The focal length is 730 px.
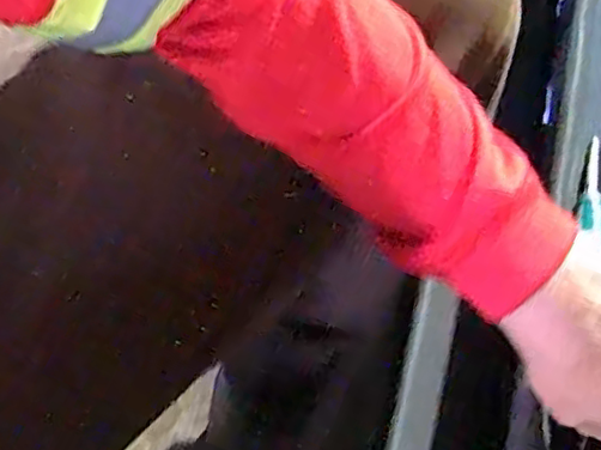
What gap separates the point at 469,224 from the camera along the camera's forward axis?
30.0 cm

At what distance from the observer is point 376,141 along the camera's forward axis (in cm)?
30.3

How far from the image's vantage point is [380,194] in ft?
1.035

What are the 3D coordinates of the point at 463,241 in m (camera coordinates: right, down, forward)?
(0.070, 0.007, 0.305)

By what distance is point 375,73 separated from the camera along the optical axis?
0.988 ft

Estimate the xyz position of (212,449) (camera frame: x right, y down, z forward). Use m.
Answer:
(-0.083, 0.214, 0.692)

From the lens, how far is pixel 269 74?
0.304m

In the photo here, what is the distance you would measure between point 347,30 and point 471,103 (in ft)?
0.198

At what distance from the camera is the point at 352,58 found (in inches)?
11.80

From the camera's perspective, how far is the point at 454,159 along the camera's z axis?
0.299 m

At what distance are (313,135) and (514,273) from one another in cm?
10.3

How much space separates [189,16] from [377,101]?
8.2 centimetres

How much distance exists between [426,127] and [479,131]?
0.023 m

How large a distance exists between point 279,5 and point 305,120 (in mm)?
45

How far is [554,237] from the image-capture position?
300 mm

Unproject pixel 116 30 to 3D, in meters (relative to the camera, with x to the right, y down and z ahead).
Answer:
(-0.072, -0.076, 0.307)

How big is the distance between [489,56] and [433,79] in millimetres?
124

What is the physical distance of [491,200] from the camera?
0.294m
